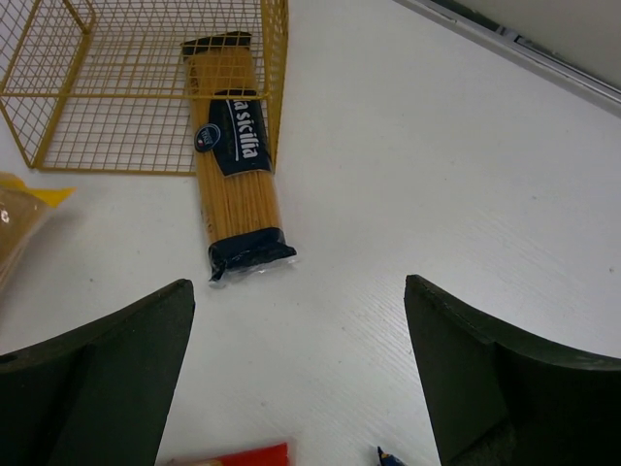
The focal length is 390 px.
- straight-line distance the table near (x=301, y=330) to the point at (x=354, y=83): 28.1 cm.
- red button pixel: Not in frame.
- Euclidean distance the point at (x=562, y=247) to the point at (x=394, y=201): 16.1 cm.
